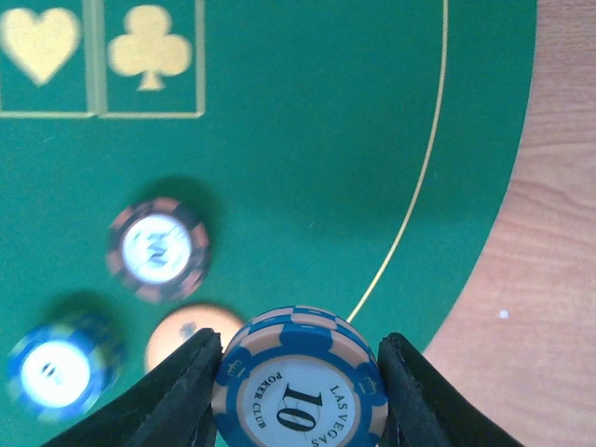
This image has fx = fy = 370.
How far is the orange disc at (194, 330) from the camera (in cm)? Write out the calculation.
Physical size ≈ 4.2 cm
Opposite edges: (147, 344), (238, 318)
Apparent size = √((238 − 147)² + (344 − 318)²) = 95 px
Depth = focal length × physical size ÷ apparent size = 370 × 4.2 ÷ 95 = 16.4 cm
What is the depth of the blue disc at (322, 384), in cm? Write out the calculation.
Physical size ≈ 3.8 cm
Opposite edges: (214, 384), (382, 384)
Apparent size = 382 − 214 = 168 px
Depth = focal length × physical size ÷ apparent size = 370 × 3.8 ÷ 168 = 8.4 cm
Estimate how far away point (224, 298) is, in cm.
15.9
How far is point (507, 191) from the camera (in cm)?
15.4
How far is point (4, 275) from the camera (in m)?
0.159
